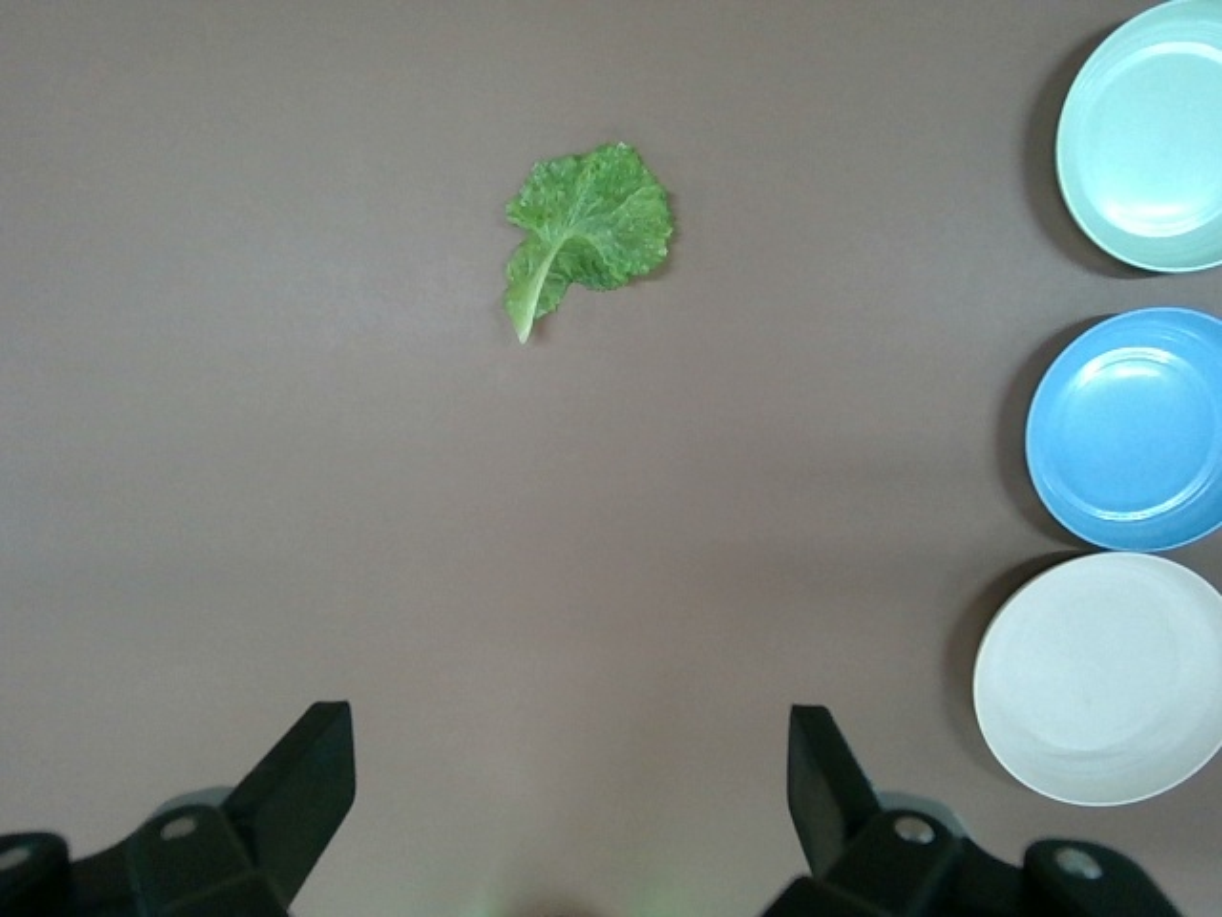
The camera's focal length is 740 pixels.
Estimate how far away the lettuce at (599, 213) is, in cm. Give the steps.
Physical span ≈ 13.9 cm
Endpoints: (507, 266), (658, 180)
Apparent span = √((658 − 507)² + (266 − 180)²) = 174 px
Distance = focal length × physical span ÷ apparent span = 740 × 13.9 ÷ 174 = 59.1 cm
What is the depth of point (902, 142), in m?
0.587
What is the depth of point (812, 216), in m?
0.598
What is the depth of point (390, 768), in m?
0.679
